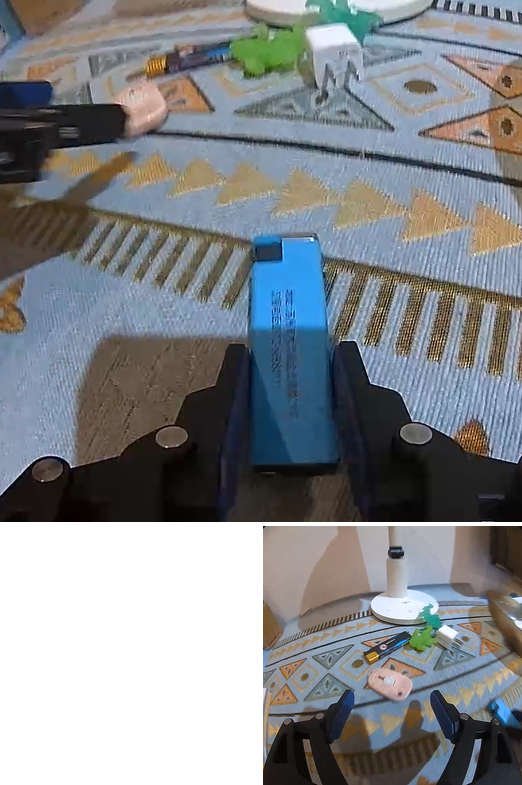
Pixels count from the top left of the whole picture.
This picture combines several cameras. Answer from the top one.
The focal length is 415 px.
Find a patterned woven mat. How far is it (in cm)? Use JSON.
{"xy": [418, 190], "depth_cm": 16.5}
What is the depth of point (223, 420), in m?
0.08
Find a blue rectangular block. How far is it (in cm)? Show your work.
Position in the image: (290, 345)
Opposite edges: (251, 355), (329, 352)
Apparent size = √((329 - 251)² + (355 - 352)²) = 78 px
Physical size ≈ 2.3 cm
Distance = focal length · physical size / apparent size = 415 · 2.3 / 78 = 12.2 cm
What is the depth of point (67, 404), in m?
0.13
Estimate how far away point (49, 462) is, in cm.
6.5
